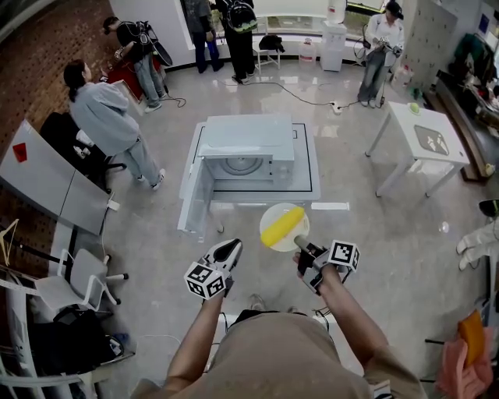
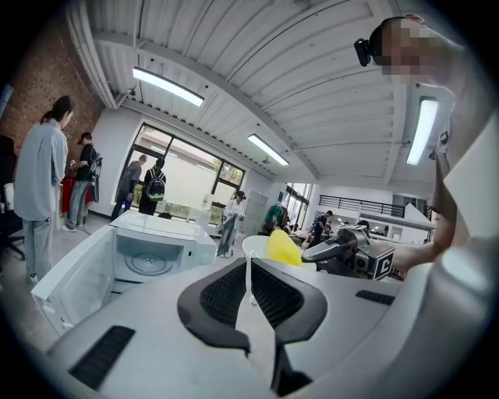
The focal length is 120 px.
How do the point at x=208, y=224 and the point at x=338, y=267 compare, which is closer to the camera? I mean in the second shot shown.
the point at x=338, y=267

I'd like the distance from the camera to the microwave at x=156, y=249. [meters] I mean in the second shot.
about 0.53 meters

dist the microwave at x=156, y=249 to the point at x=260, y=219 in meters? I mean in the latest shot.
about 3.87 meters

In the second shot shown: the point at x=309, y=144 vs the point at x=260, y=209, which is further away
the point at x=260, y=209

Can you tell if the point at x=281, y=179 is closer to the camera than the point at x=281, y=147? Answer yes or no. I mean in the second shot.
no

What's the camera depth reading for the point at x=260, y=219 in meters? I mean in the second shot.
about 4.26 meters

